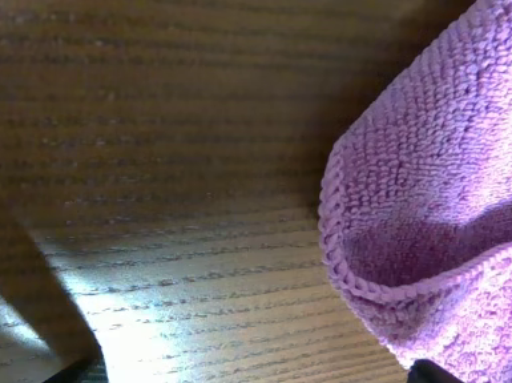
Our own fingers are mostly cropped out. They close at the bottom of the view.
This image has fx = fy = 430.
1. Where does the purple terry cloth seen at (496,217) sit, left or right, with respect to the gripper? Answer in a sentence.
For the purple terry cloth seen at (496,217), it's right.
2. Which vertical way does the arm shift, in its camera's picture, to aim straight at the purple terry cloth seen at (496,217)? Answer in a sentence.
Shift up, then it points at the purple terry cloth seen at (496,217).
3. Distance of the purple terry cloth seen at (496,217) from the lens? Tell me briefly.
10.4cm.
